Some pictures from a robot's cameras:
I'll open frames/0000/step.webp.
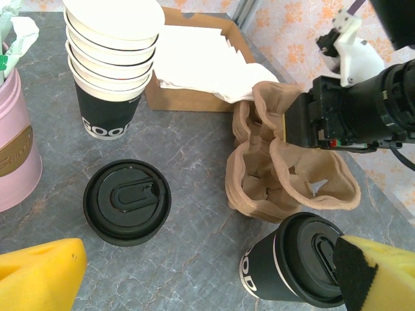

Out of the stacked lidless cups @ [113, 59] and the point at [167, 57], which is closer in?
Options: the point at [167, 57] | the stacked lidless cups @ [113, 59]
the stacked lidless cups @ [113, 59]
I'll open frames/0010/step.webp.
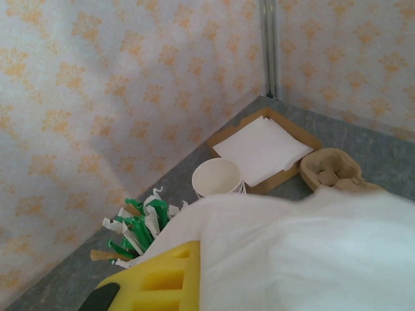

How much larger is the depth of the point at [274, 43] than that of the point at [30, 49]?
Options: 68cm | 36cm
36cm
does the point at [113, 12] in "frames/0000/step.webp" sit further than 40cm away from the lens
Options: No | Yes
No
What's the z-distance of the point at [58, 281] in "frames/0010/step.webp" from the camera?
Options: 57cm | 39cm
57cm
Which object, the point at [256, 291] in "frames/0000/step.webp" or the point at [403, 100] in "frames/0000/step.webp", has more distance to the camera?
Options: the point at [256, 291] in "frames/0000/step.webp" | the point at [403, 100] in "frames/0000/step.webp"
the point at [256, 291] in "frames/0000/step.webp"
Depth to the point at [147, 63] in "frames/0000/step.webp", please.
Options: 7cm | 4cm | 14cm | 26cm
26cm
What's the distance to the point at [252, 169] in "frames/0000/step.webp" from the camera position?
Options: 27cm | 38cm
38cm
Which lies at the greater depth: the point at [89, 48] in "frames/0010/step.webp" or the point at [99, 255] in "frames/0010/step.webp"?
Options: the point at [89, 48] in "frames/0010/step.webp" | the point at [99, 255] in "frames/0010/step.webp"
the point at [89, 48] in "frames/0010/step.webp"
